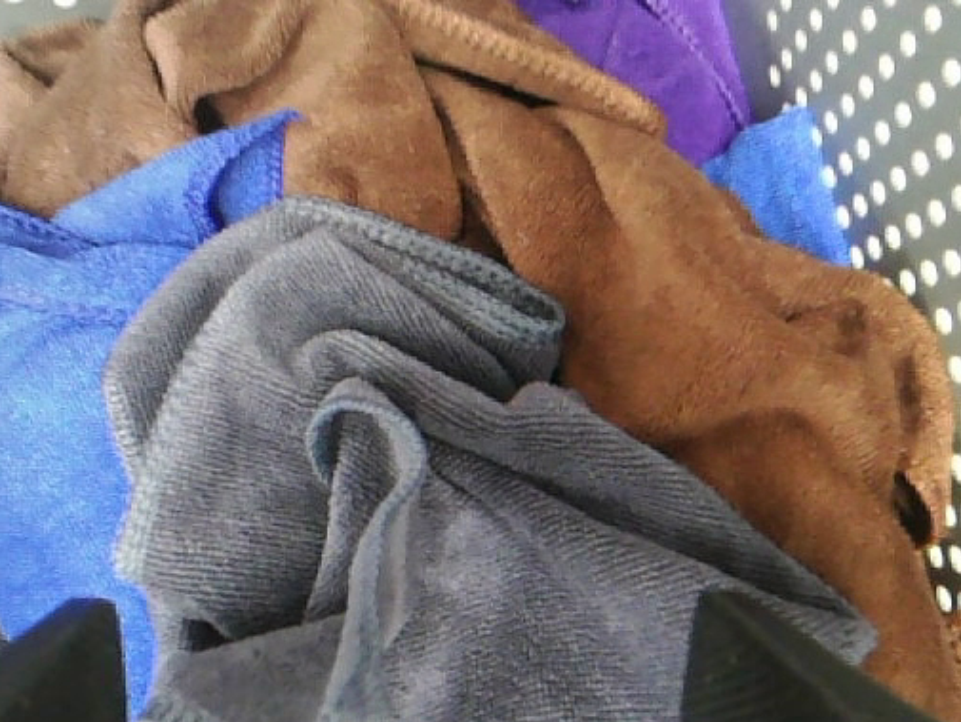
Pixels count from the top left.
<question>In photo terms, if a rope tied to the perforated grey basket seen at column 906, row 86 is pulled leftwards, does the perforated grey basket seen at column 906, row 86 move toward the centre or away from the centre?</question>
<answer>Toward the centre</answer>
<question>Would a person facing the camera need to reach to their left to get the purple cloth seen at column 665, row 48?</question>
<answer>Yes</answer>
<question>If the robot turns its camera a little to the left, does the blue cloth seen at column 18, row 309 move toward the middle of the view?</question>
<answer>Yes</answer>
